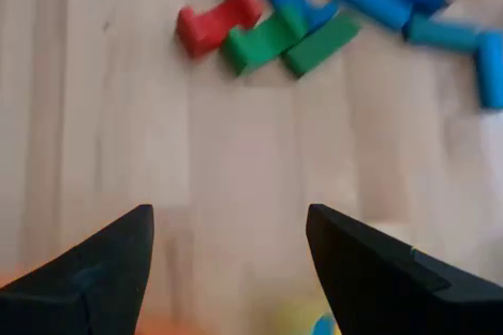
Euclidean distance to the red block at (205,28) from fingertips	0.192 m
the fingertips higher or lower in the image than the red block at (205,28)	lower
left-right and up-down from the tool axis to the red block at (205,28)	left 0.008 m, then up 0.057 m
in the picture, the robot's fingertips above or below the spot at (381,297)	above
